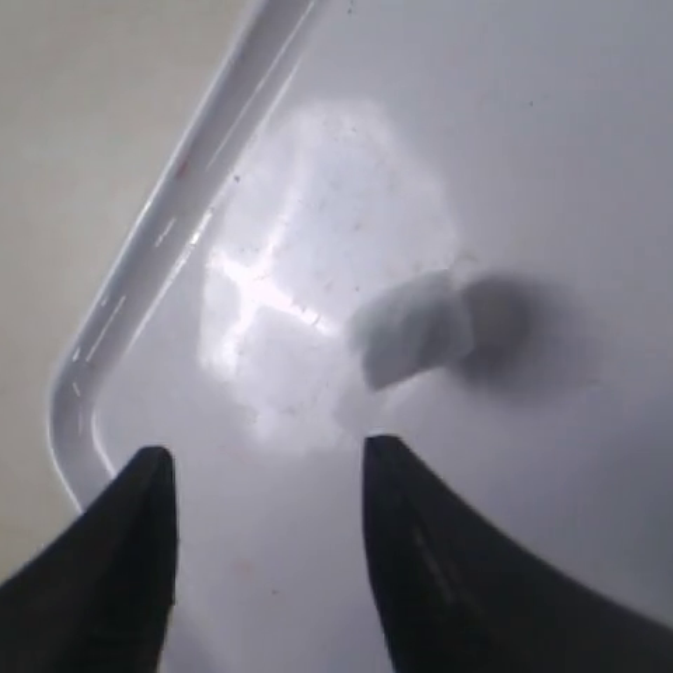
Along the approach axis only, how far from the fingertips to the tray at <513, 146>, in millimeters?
About 57 mm.
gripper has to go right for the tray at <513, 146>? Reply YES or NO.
YES.
